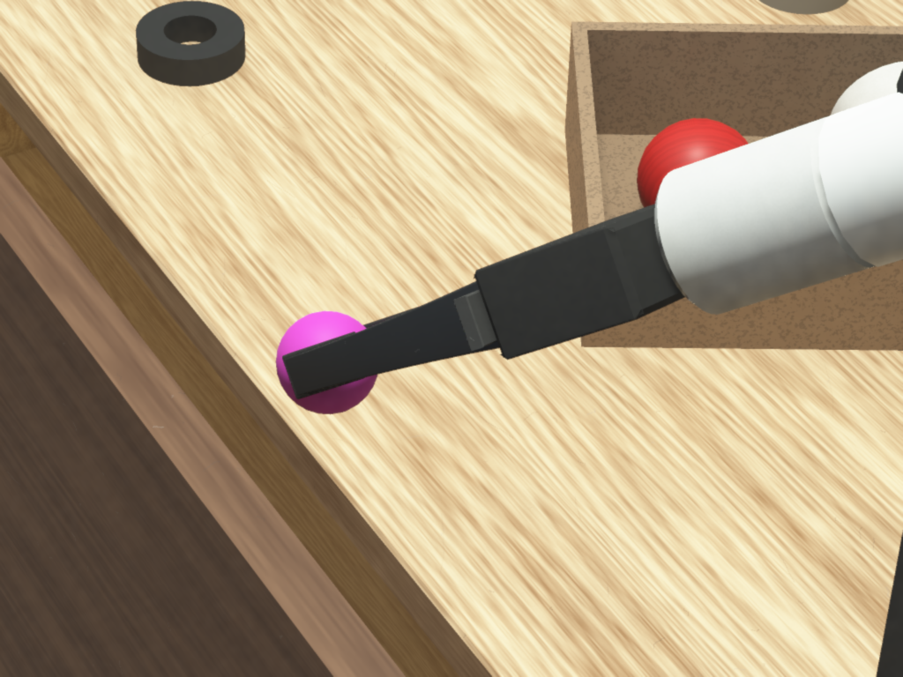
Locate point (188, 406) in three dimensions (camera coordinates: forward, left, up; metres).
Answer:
(0.932, 0.094, -0.024)

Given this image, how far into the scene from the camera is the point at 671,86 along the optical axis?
150.5 cm

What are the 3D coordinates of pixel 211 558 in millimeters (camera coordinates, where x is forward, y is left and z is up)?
(905, 83, -76)

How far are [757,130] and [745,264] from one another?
2.158ft

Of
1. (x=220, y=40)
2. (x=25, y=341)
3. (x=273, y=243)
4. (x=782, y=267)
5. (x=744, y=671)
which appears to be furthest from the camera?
(x=220, y=40)

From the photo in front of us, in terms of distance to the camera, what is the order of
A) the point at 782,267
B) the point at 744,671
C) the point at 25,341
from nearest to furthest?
the point at 782,267
the point at 25,341
the point at 744,671

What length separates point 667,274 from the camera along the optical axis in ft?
2.937

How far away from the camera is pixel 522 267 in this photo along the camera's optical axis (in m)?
0.892

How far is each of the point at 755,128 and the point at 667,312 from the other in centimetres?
20.3

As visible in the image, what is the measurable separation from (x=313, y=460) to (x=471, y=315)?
42.7cm

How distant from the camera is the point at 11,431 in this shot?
42.87 inches

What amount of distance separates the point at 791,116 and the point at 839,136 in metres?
0.668

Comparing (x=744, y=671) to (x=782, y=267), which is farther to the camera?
(x=744, y=671)

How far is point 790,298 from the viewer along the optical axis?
1360mm

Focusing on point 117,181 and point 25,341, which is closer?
point 25,341

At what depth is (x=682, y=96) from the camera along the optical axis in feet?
4.953

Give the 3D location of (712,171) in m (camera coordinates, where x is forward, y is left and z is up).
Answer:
(0.889, -0.089, 0.057)

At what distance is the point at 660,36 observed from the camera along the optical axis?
148.4 centimetres

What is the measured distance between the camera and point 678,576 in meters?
1.248

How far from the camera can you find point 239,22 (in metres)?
1.581

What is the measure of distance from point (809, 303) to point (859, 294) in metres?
0.026

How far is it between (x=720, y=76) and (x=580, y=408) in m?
0.261
